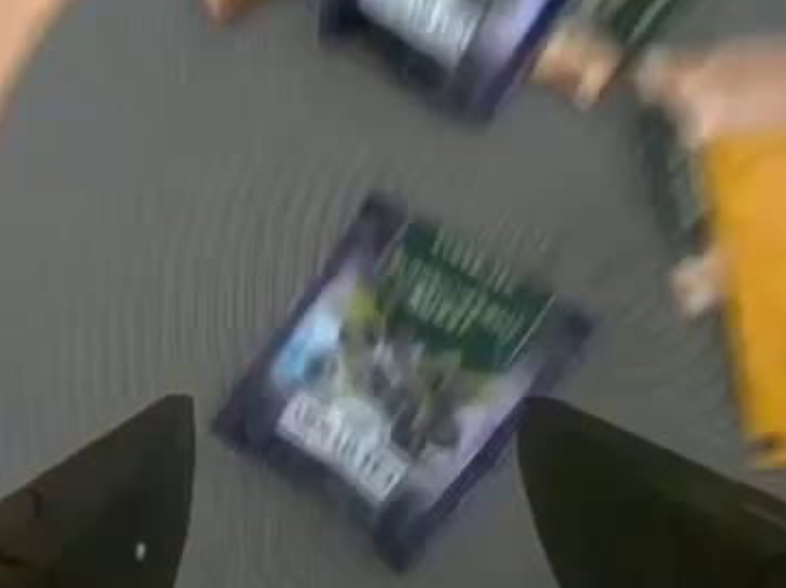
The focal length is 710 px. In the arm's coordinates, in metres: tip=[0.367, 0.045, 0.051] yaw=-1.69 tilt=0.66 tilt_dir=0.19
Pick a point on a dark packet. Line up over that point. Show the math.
Dark packet: at (402, 376)
Spot straight below the gripper: (403, 450)
Error right in the image: about 0.001 m
Error up in the image: about 0.018 m
Image right, in the arm's axes = (cos(yaw), sin(yaw)) = (cos(-1.69), sin(-1.69)) = (-0.119, -0.993)
Image up, in the arm's axes = (-sin(yaw), cos(yaw)) = (0.993, -0.119)
Move = error right * image right + error up * image up = 0.001 * (-0.119, -0.993) + 0.018 * (0.993, -0.119) = (0.018, -0.003) m
New position = tip + move = (0.367, 0.045) + (0.018, -0.003) = (0.385, 0.042) m
Distance to move = sqrt(0.018^2 + (-0.003)^2) = 0.018 m
Already lined up (within 0.02 m)? 0.018 < 0.02, so yes
